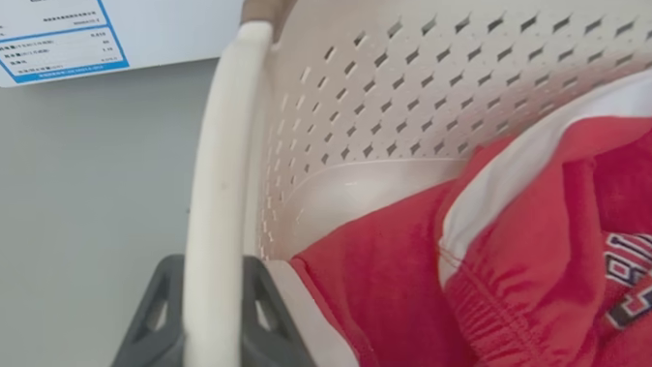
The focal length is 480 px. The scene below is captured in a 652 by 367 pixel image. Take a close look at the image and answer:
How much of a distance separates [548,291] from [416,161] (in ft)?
0.285

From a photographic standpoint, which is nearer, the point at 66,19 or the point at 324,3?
the point at 324,3

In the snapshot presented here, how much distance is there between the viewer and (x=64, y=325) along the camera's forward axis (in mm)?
231

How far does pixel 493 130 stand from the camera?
0.747 ft

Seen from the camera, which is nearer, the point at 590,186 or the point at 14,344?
the point at 590,186

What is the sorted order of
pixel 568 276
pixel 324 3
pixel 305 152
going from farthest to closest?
pixel 305 152
pixel 568 276
pixel 324 3

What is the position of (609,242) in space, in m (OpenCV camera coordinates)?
(0.108, 0.023, 0.208)

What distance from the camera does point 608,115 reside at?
0.637ft

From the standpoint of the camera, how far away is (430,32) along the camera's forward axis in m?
0.181

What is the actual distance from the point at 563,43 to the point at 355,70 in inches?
2.94

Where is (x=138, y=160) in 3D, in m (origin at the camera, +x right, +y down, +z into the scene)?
(-0.109, -0.014, 0.264)

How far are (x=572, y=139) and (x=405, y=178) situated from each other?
0.071 metres

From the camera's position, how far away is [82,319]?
0.233m

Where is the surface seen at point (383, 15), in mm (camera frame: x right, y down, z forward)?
(18, -57, 169)

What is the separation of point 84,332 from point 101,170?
9.3 cm

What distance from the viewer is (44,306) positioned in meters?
0.233

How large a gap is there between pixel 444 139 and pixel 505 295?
8.1 centimetres

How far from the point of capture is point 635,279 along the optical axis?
20.3 cm

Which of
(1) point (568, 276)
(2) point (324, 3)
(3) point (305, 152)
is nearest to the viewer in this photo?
(2) point (324, 3)

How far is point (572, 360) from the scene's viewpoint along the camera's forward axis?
0.174 meters

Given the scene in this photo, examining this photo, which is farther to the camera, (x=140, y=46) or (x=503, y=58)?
(x=140, y=46)

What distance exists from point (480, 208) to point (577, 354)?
58 millimetres

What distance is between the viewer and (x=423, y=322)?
193 mm
